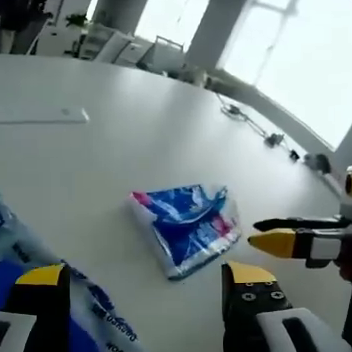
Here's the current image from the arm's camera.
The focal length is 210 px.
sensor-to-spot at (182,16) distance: 274 cm
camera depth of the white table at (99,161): 28 cm
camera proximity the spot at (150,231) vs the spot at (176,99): the spot at (150,231)
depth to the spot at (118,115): 43 cm
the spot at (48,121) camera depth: 30 cm
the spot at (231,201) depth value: 32 cm
